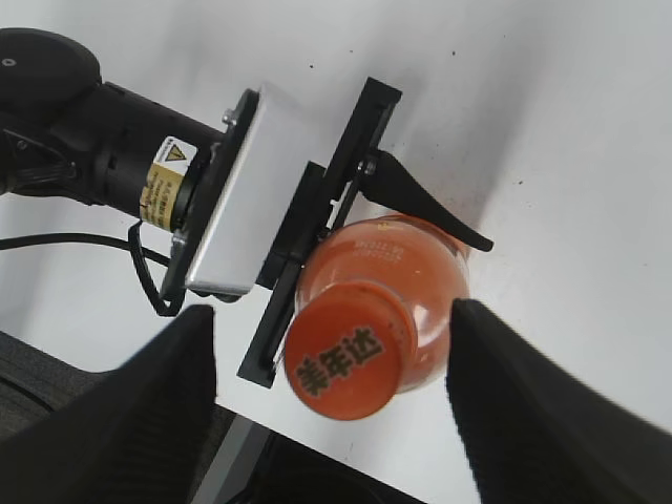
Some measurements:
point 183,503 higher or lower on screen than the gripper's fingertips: Lower
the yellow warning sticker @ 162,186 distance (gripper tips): 14 cm
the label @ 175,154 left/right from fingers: Left: 7 cm
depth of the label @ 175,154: 23 cm
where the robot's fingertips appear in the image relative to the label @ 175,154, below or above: Below
